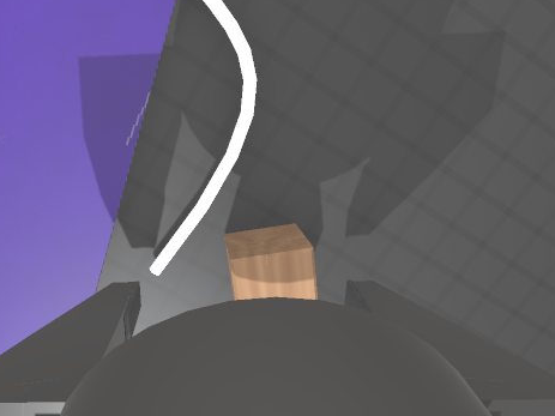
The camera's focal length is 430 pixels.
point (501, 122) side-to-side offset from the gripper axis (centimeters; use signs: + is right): +9.7
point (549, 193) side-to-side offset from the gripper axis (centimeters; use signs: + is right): +12.1
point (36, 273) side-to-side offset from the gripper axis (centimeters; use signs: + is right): -7.8
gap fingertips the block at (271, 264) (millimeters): 19
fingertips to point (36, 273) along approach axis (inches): 0.5
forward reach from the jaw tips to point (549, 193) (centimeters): 2.6
